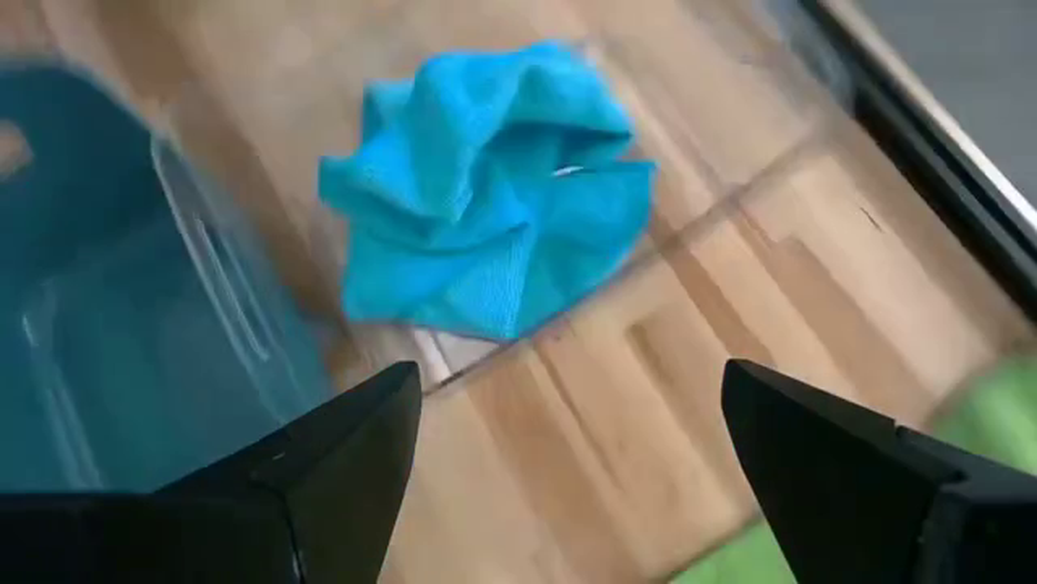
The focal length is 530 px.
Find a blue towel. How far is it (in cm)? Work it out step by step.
Pixel: (491, 236)
Edge pixels: (351, 223), (638, 162)
Apparent span = √((638 − 351)² + (223 − 162)²) = 293 px
True span ≈ 16.9 cm
Distance = focal length × true span / apparent span = 530 × 16.9 / 293 = 30.6 cm
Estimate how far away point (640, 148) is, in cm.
32.3
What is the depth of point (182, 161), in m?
0.240
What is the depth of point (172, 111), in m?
0.363
